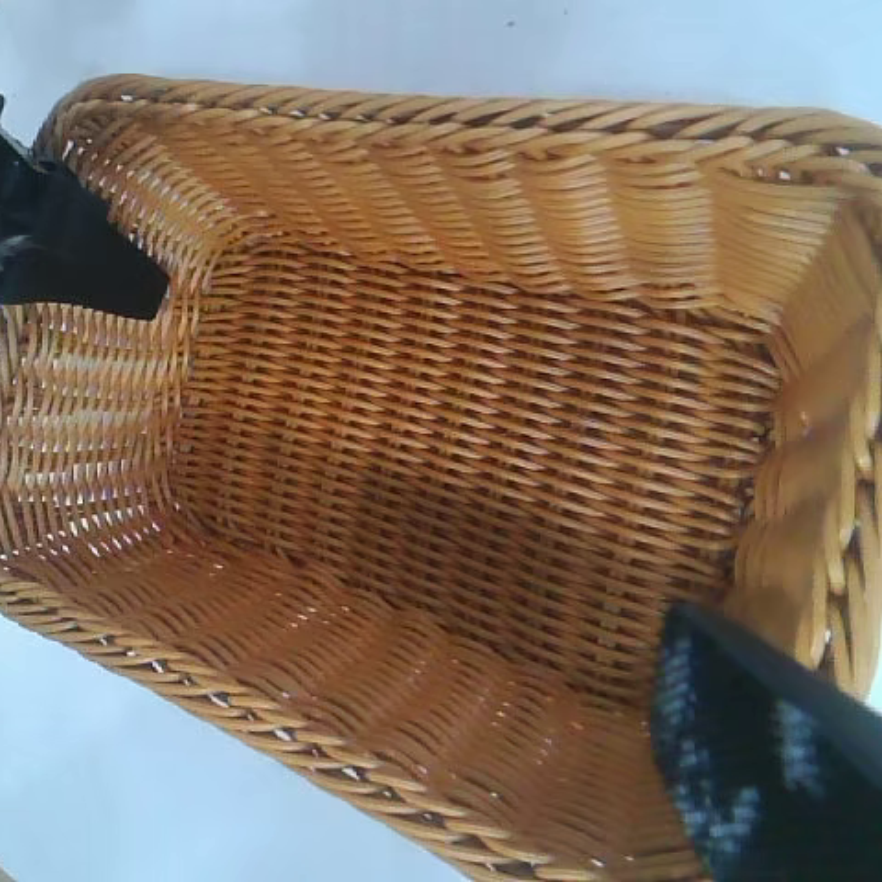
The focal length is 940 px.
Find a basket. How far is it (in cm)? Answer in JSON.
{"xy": [498, 377], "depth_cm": 32.1}
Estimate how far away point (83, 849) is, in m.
0.410
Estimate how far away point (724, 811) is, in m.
0.105
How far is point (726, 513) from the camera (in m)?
0.281
